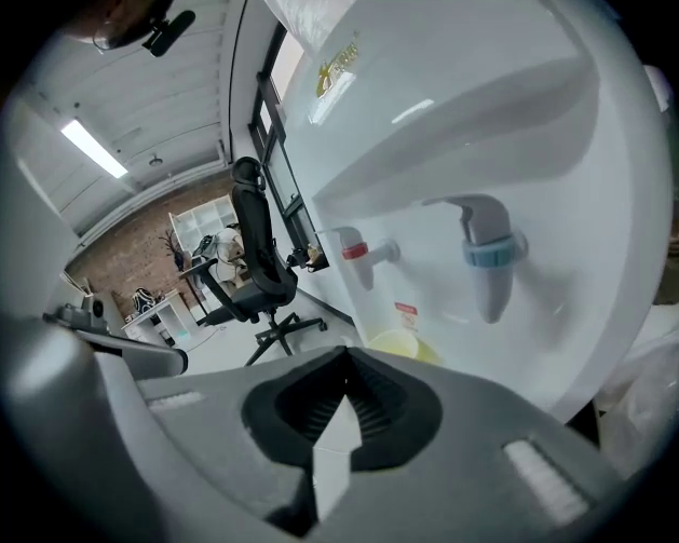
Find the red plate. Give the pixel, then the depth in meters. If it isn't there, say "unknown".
unknown
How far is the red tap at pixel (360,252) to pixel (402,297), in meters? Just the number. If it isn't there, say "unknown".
0.087
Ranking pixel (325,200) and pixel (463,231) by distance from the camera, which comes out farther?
pixel (325,200)
